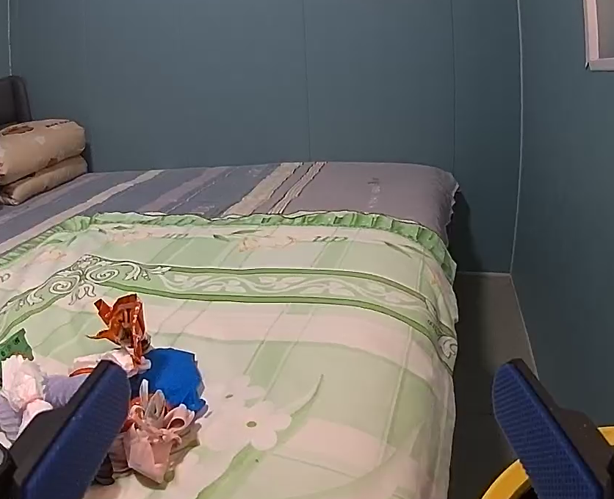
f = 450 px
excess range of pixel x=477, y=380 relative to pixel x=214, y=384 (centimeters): 72.4
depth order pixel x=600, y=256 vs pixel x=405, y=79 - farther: pixel x=405, y=79
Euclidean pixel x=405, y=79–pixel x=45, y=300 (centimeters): 149.5
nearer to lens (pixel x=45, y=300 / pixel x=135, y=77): pixel x=45, y=300
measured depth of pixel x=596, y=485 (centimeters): 6.6
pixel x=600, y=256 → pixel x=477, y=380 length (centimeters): 58.4
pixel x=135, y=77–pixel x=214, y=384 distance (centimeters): 194.7
